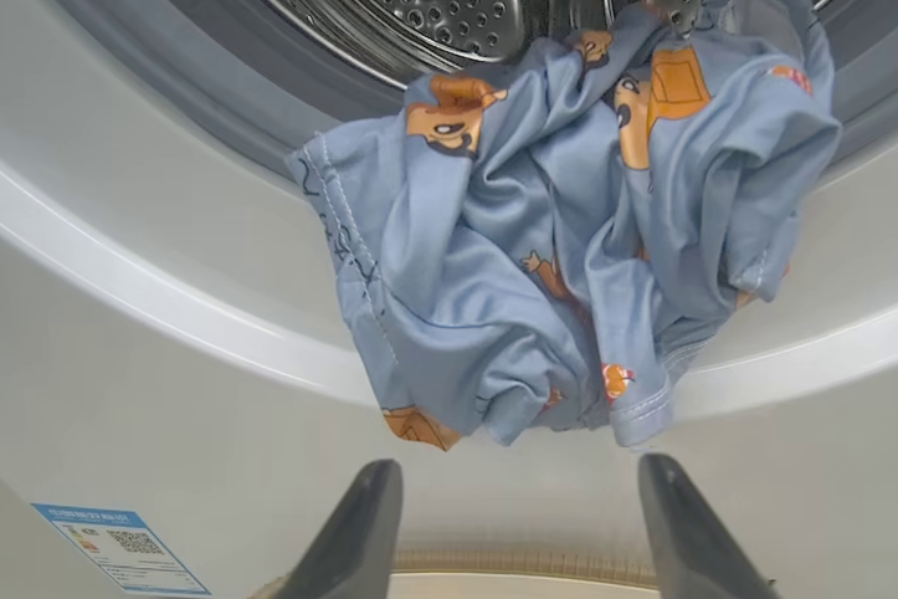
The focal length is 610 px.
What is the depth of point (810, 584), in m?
0.347
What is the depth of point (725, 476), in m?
0.282
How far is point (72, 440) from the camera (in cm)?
28.2
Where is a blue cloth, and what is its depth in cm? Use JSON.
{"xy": [557, 211], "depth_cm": 19.6}
